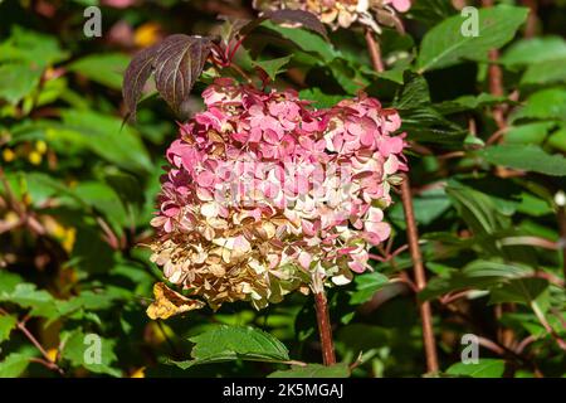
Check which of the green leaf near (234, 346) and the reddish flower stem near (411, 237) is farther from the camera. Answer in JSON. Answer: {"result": "reddish flower stem"}
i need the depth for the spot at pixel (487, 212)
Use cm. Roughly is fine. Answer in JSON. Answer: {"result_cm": 86}
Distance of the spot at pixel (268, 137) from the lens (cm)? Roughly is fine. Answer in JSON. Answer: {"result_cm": 72}
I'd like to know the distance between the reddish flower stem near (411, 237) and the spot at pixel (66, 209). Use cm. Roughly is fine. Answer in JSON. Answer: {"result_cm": 31}
